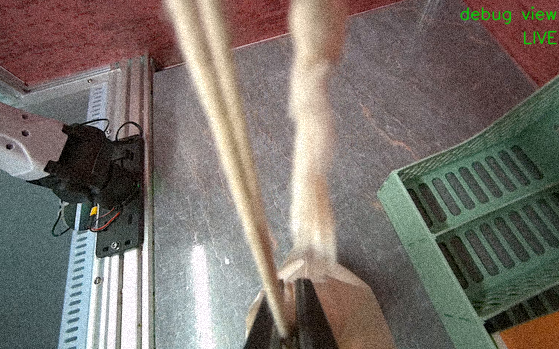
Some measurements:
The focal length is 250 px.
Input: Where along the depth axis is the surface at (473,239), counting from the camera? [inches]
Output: 13.9
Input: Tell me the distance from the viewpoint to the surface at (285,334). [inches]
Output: 2.8
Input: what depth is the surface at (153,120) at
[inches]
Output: 19.7
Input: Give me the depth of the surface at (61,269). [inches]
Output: 16.3
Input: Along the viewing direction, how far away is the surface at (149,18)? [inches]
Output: 19.6
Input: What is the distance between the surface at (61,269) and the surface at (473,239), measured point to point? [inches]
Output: 24.6
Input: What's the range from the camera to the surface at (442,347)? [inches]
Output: 12.6
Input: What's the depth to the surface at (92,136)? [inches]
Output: 13.2
